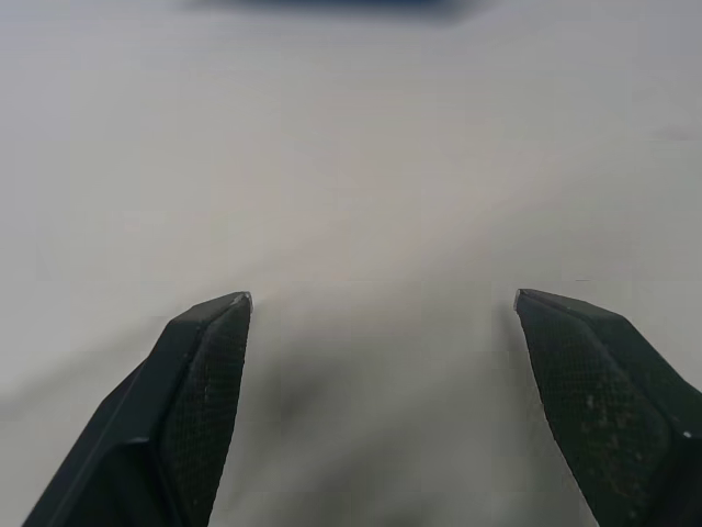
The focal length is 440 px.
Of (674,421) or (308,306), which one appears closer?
(674,421)

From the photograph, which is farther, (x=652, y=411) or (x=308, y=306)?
(x=308, y=306)

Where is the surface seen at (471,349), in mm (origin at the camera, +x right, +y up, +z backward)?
(32, -22, -114)

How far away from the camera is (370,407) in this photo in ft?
0.352

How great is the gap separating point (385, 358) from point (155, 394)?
6.5cm

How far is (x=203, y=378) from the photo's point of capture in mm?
70

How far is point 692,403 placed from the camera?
0.058 metres

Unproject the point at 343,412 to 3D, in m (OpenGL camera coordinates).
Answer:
(-0.002, -0.036, -0.107)

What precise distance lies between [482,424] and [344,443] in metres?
0.033

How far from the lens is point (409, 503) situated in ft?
0.309

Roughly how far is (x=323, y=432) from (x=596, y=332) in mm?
65

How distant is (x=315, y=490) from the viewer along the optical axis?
3.76 inches

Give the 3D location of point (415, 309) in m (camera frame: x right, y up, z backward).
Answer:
(0.018, -0.012, -0.122)

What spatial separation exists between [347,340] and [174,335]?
0.055 metres

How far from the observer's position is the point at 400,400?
0.108 meters

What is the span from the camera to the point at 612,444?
6.5 cm

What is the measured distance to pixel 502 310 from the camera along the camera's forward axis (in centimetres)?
11.9

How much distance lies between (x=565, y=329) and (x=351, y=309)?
59mm

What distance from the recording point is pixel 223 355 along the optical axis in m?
0.081

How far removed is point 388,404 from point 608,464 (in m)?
0.052
